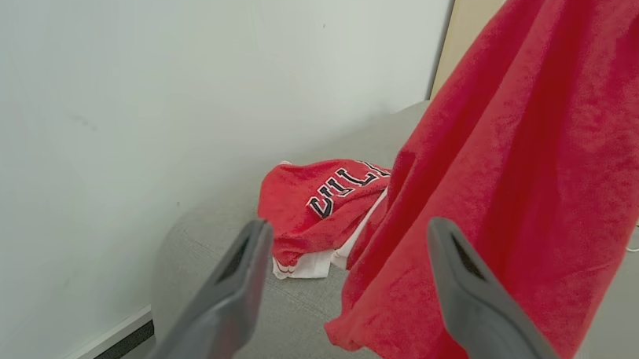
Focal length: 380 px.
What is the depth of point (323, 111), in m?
1.019
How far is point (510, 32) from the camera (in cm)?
19.3
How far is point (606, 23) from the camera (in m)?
0.167
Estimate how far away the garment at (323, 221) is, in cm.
49.7
